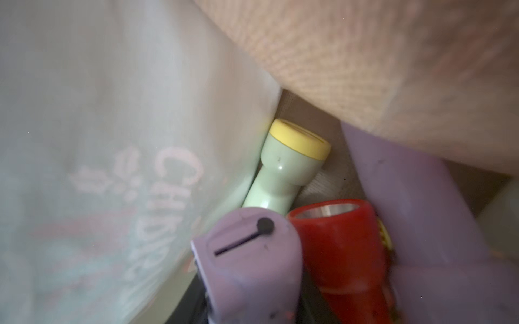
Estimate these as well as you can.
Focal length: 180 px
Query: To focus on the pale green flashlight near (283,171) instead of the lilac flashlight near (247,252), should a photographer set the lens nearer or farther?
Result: farther
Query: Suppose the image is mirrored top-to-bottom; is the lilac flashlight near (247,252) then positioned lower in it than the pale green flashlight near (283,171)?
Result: no
